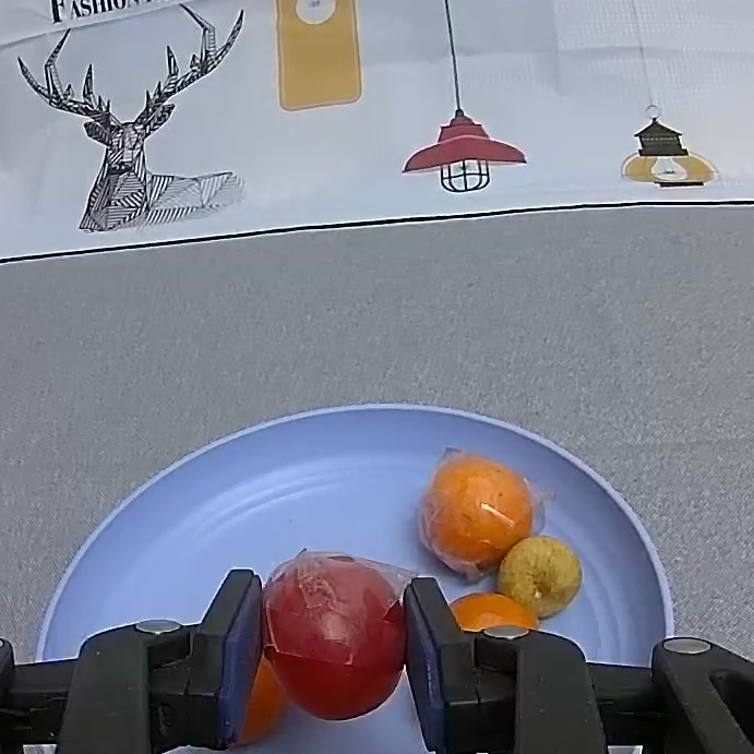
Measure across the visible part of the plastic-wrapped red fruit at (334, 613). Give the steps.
Real size ≈ 2.9 cm
Edge pixels: (331, 720), (336, 553)
Size in the image = sqrt((336 - 331)^2 + (720 - 553)^2) = 167 px
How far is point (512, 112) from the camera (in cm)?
53.8
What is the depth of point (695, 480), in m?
0.296
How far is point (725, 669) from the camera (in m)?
0.083
